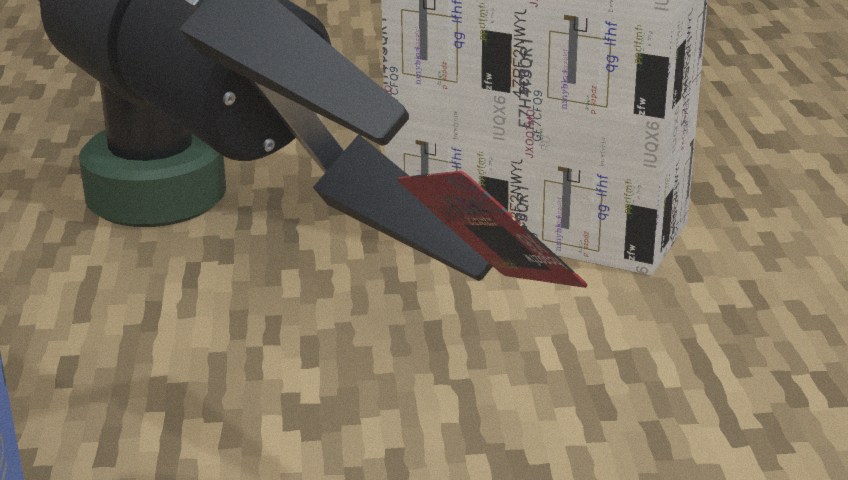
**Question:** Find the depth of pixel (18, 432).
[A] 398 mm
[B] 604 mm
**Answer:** [B]

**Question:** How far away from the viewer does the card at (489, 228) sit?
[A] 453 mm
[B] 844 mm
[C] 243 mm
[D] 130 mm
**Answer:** [A]

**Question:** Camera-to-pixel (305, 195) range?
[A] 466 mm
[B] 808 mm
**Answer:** [B]

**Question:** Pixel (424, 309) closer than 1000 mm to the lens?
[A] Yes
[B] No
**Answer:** [A]

